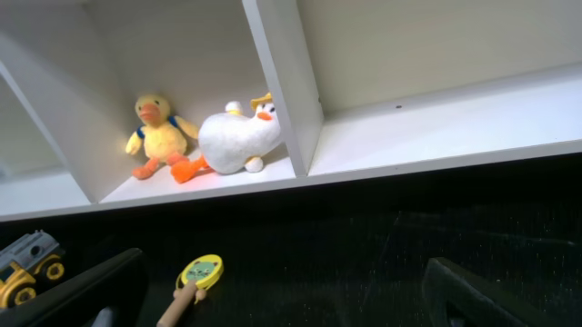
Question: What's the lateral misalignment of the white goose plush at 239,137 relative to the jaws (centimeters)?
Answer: Should be 6.4 cm to the left.

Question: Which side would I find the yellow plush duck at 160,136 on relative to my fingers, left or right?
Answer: Left, I think.

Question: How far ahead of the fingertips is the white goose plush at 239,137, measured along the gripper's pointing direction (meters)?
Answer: Approx. 0.250 m.

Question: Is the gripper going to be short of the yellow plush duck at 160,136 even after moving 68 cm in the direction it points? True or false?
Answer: false

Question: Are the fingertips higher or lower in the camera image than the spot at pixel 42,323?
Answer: In the camera image, the fingertips appear higher than the spot at pixel 42,323.

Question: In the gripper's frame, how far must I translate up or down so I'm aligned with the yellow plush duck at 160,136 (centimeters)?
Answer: Go 10.4 cm down.

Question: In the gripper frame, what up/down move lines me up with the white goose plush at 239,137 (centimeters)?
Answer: It's 6.3 cm down in the gripper's frame.

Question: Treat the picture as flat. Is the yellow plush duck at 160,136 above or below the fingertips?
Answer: In the picture, the yellow plush duck at 160,136 is above the fingertips.

